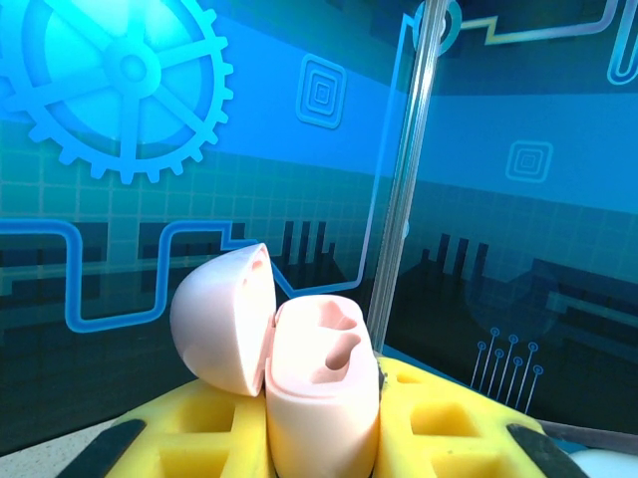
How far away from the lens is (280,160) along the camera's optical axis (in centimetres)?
67.9

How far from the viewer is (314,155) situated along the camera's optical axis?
0.733 meters

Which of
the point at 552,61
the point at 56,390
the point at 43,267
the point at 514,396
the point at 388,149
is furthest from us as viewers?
the point at 388,149

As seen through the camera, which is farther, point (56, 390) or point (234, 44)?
point (234, 44)

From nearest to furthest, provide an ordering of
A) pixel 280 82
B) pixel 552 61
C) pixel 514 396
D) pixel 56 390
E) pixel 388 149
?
pixel 56 390
pixel 280 82
pixel 552 61
pixel 514 396
pixel 388 149

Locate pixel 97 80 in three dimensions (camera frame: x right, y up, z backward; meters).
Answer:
(-0.267, 0.190, -0.462)

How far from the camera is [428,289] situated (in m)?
0.892

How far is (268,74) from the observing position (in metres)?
0.624

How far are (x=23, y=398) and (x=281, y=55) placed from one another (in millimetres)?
607

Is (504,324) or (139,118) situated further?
(504,324)

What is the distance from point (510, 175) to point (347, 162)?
323 millimetres

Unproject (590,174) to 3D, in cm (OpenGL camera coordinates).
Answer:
(47.1, 11.0, -66.5)

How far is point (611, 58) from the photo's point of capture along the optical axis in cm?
64.2

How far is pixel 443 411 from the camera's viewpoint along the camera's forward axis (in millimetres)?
75

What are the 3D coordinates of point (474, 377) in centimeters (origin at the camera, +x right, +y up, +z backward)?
(32.9, -29.6, -81.9)

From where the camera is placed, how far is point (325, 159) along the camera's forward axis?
2.471ft

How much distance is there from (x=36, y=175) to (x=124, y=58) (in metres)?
0.176

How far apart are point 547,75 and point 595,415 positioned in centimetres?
61.3

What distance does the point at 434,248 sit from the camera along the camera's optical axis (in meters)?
0.877

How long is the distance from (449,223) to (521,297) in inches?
8.23

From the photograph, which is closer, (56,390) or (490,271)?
(56,390)

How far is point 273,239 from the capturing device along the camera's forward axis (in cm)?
70.7

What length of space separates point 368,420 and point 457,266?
825 millimetres
